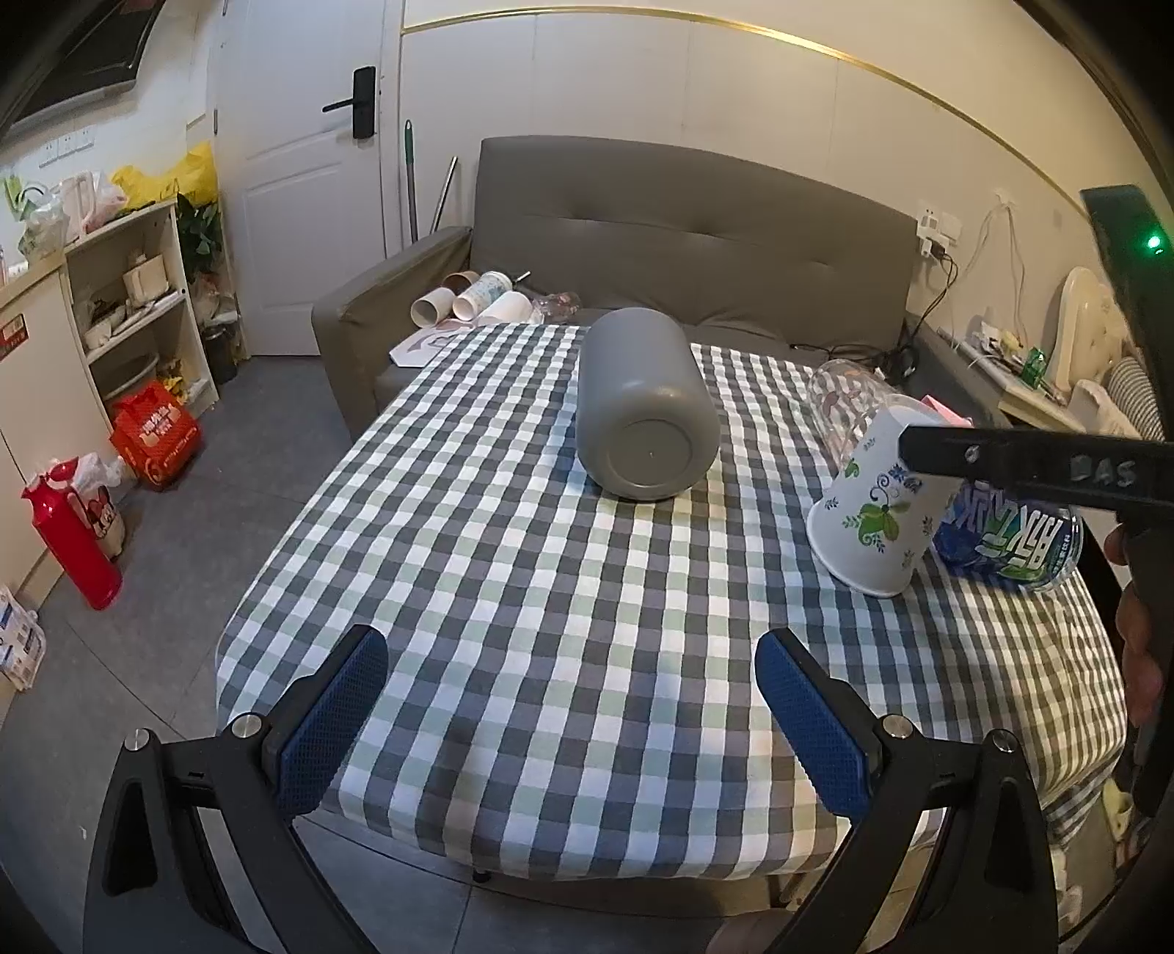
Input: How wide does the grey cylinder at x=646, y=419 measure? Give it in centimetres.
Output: 6.2 centimetres
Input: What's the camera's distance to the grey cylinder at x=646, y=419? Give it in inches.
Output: That's 7.6 inches.
